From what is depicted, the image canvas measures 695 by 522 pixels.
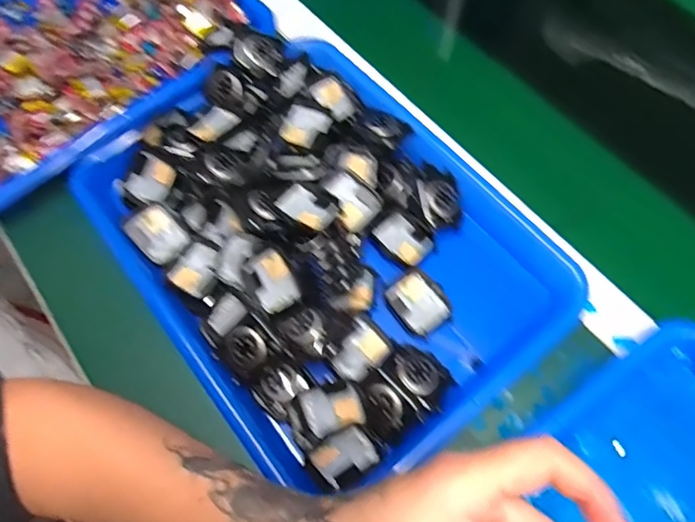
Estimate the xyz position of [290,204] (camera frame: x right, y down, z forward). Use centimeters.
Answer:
(-4.0, -4.0, 35.9)

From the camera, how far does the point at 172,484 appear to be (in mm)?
251

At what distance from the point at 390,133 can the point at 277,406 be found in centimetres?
21.8

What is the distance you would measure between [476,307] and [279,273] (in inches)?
5.62

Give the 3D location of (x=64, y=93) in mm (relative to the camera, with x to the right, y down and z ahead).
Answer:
(-243, -143, 434)

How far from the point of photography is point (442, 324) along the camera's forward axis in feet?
1.175

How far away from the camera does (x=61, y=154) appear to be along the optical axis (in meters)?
0.395

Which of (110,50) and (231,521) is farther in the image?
(110,50)

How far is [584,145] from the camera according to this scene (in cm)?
91.1

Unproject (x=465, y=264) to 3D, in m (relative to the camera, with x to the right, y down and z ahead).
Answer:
(0.089, 0.003, 0.378)

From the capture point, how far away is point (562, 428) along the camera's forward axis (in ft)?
1.034

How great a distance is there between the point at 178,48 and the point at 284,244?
0.230 m

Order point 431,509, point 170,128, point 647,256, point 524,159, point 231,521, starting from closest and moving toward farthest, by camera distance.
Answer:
point 431,509 → point 231,521 → point 170,128 → point 647,256 → point 524,159

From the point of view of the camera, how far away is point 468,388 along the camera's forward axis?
1.079ft

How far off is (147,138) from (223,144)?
0.063 metres

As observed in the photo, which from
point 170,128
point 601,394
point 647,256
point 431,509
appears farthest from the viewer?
point 647,256

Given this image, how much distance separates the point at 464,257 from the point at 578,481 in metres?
0.196

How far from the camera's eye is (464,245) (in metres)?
0.383

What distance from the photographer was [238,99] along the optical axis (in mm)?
407

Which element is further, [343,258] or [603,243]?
[603,243]

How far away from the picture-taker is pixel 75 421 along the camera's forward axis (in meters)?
0.288

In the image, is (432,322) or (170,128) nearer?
(432,322)

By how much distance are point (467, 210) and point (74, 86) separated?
34.5 centimetres
